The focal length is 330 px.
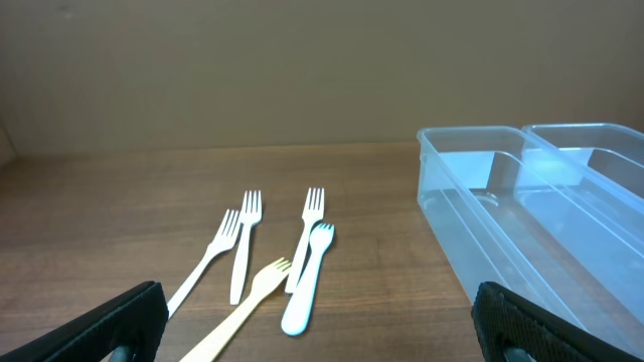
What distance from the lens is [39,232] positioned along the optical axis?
0.407 metres

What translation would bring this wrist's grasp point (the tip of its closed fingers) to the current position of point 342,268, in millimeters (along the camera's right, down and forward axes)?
(21, 57, 246)

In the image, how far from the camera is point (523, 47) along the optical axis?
1.803ft

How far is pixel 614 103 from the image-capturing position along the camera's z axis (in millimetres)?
608

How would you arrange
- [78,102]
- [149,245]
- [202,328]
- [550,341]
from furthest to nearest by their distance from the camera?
1. [78,102]
2. [149,245]
3. [202,328]
4. [550,341]

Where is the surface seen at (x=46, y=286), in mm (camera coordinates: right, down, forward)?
(-282, 106, 329)

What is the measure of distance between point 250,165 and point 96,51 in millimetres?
307

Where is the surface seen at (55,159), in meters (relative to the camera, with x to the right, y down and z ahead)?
(-0.489, -0.042, 0.591)

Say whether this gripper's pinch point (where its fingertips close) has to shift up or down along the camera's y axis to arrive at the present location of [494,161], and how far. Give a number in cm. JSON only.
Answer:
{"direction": "up", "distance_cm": 6.1}

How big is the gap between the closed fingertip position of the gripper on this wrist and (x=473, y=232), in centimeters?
22.6

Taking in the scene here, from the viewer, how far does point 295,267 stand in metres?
0.341

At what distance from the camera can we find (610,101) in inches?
23.82

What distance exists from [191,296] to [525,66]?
0.627 metres

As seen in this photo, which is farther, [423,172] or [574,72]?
[574,72]

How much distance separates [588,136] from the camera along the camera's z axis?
0.418m

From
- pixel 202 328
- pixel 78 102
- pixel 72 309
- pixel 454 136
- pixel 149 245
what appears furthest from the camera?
pixel 78 102

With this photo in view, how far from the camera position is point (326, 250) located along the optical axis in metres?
0.367

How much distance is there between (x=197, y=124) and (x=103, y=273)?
1.056 feet

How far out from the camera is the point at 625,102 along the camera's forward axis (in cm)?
60.8

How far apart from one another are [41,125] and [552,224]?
32.11 inches

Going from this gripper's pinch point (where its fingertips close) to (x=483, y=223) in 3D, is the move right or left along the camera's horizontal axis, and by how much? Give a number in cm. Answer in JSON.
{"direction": "right", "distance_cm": 12.5}

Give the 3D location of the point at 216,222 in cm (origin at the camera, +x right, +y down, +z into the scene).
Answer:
(-13.6, 5.2, 41.7)

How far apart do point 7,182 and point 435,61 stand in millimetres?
730

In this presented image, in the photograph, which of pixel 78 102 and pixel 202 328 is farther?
pixel 78 102

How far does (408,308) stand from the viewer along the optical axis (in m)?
0.297

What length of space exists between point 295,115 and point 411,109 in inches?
8.34

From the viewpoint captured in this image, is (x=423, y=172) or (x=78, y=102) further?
(x=78, y=102)
